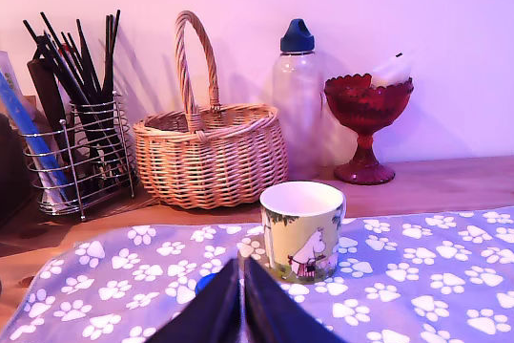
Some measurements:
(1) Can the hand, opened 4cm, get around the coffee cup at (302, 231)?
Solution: no
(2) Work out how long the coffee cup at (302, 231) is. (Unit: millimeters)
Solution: 103mm
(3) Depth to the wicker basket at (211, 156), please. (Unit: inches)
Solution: 21.7in
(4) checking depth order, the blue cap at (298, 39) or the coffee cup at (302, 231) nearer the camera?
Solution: the coffee cup
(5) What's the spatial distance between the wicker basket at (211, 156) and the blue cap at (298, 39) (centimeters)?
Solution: 23.2cm
